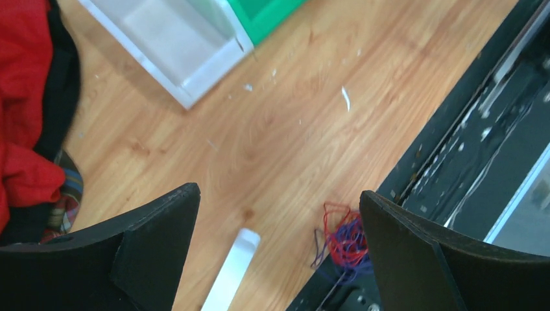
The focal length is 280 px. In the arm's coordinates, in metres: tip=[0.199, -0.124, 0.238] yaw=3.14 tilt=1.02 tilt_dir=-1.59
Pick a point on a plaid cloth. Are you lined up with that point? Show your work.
Plaid cloth: at (65, 208)
Going straight down, the gripper lands at: (276, 197)
Offset right in the image ≈ -0.263 m
Offset up in the image ≈ -0.018 m
Image right, in the arm's axes = (cos(yaw), sin(yaw)) = (cos(3.14), sin(3.14)) = (-1.000, 0.002)
Image up, in the arm's axes = (-sin(yaw), cos(yaw)) = (-0.002, -1.000)
Move = offset right × image right + offset up × image up = -0.263 × (-1.000, 0.002) + (-0.018) × (-0.002, -1.000) = (0.263, 0.017) m
Goal = tip + move = (0.199, -0.124) + (0.263, 0.017) = (0.462, -0.107) m
Distance to move = √(0.263² + 0.017²) = 0.264 m
Lined up (within 0.02 m)? 0.264 ≥ 0.02, so no
